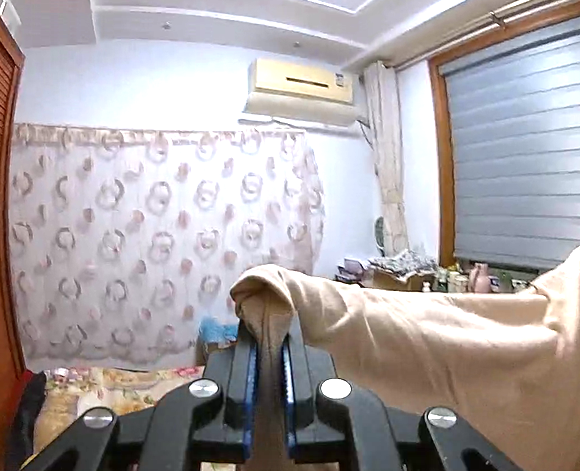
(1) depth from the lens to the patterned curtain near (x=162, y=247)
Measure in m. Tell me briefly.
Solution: Somewhere near 2.12 m.
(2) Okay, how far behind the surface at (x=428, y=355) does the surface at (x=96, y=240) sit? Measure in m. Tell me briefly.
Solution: It's 1.79 m farther away.
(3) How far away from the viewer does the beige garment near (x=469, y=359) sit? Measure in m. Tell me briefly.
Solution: Looks like 0.13 m.
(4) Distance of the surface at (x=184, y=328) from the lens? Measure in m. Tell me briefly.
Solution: Depth: 2.20 m.
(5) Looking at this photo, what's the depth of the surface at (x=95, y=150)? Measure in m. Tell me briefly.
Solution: 1.88 m, roughly.
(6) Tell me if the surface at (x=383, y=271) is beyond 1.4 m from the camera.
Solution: Yes
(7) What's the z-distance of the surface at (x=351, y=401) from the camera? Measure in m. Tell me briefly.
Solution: 0.07 m or so.
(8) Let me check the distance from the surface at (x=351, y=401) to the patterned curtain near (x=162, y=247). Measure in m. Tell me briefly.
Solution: I'd say 2.21 m.
